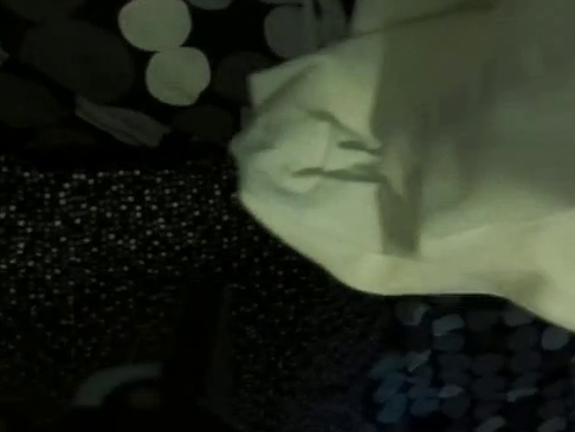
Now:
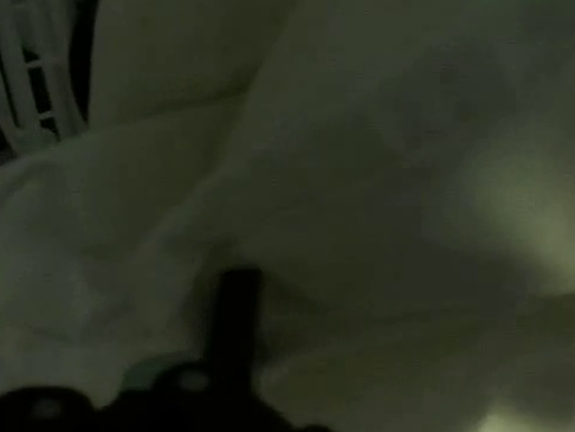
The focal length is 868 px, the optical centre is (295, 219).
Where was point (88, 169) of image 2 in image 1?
[346, 59]
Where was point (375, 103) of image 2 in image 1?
[518, 55]
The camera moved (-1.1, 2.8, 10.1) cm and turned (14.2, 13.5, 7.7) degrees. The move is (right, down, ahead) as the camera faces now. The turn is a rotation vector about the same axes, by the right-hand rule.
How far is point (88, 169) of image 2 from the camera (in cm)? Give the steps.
Match in image 1: (346, 59)
Lens distortion: small
Corrected for the turn = (346, 59) rotated by (-14.2, -13.5, -7.7) degrees = (133, 284)
Shift in y = 284 - 169 = 115 px
Pixels from centre = 284 - 219 = 65 px
Depth = (focal length * move down - pixels from centre * move ahead) / shift = (868 * 2.8 - 65 * 10.1) / 115 = (2430.4 - 656.5) / 115 = 1773.9 / 115 = 15.4 cm
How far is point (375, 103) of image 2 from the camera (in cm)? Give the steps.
Match in image 1: (518, 55)
Lens distortion: small
Corrected for the turn = (518, 55) rotated by (-14.2, -13.5, -7.7) degrees = (298, 260)
Shift in y = 260 - 103 = 157 px
Pixels from centre = 260 - 219 = 41 px
Depth = (focal length * move down - pixels from centre * move ahead) / shift = (868 * 2.8 - 41 * 10.1) / 157 = (2430.4 - 414.1) / 157 = 2016.3 / 157 = 12.8 cm
